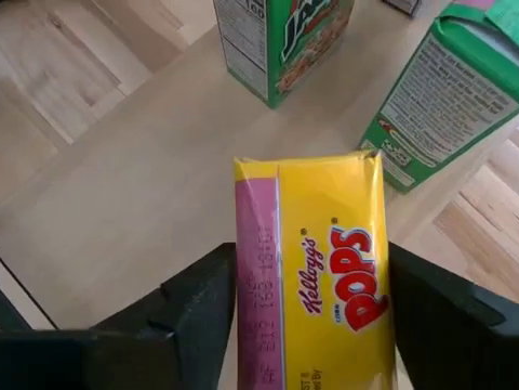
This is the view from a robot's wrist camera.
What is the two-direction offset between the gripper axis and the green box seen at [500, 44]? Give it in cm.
5.7 cm to the right, then 6.1 cm up
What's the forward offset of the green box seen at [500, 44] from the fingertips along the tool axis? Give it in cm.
1.8 cm
